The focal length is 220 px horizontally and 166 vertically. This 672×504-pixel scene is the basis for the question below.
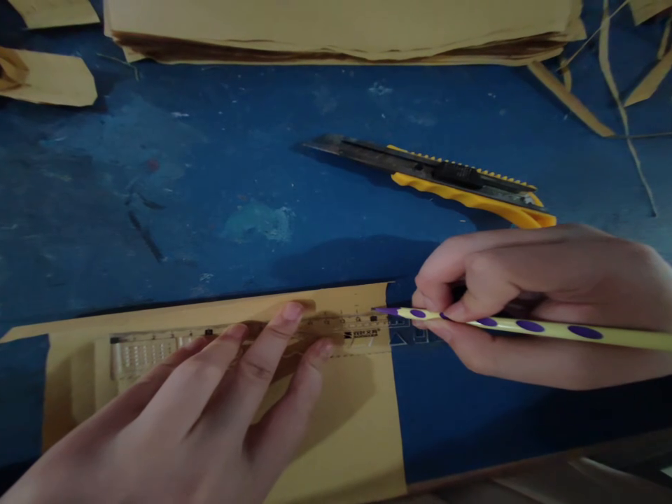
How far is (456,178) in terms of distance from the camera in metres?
0.141

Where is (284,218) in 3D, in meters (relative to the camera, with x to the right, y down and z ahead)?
(-0.033, -0.027, 0.137)

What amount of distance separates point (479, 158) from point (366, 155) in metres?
0.084

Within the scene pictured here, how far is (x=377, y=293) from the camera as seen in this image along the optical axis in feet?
0.478

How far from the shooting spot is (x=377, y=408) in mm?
139

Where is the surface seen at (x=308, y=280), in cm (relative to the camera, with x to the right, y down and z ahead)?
(-1.8, 2.4, 13.8)

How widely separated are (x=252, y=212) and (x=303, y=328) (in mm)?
100

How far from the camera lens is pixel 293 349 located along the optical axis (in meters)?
0.134

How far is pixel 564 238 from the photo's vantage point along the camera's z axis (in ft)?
0.323

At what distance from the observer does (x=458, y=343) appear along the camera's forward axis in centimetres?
10.6

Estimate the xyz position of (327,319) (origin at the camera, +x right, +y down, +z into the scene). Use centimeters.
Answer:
(-0.6, 5.6, 13.9)

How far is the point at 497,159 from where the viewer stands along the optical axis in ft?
0.546

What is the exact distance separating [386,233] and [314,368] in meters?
0.113

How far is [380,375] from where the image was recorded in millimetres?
142

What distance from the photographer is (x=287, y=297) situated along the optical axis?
13.4 centimetres

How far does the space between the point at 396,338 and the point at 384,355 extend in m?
0.016
